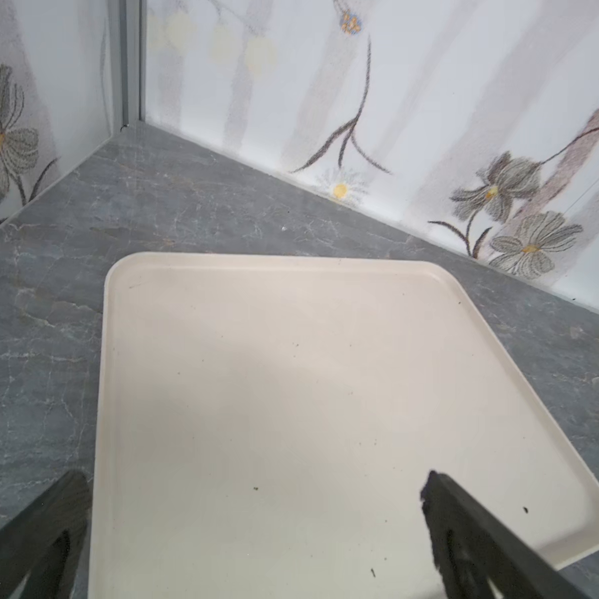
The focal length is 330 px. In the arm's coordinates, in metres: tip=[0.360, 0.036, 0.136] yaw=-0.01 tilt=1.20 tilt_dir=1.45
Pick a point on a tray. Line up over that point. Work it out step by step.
Tray: pixel (287, 363)
Spot straight below the gripper: (193, 551)
Offset right in the picture ≈ 0.064 m
Offset up in the picture ≈ 0.120 m
Picture right, in the arm's axes = (cos(yaw), sin(yaw)) = (cos(-0.01), sin(-0.01)) = (1.000, -0.010)
Picture up, in the arm's axes = (-sin(yaw), cos(yaw)) = (0.010, 1.000)
Move = offset right × picture right + offset up × picture up = 0.064 × (1.000, -0.010) + 0.120 × (0.010, 1.000) = (0.065, 0.119) m
Target = tip + move = (0.360, 0.036) + (0.065, 0.119) = (0.425, 0.155) m
Length of the move = √(0.065² + 0.119²) = 0.136 m
Lined up before the move (within 0.02 m)? 0.136 ≥ 0.02, so no
